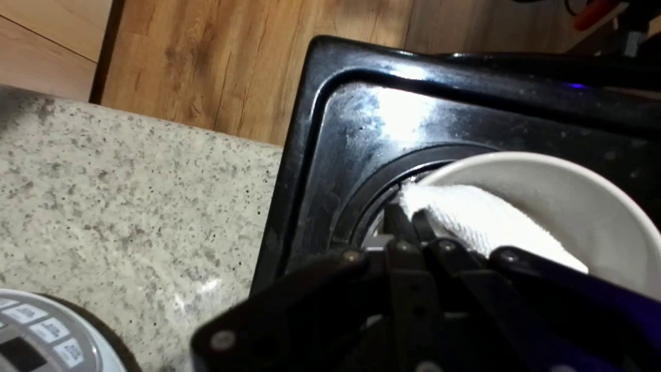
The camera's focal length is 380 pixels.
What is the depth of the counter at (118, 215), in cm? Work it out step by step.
Physical size ≈ 18.3 cm
Edges: (96, 316), (141, 116)
Size in the image = sqrt((141 - 96)^2 + (316 - 116)^2) = 205 px
Depth = focal length * physical size / size in the image = 380 * 18.3 / 205 = 33.9 cm
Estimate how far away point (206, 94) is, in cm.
127.4
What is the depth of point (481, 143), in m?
0.28
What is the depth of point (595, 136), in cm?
27.1
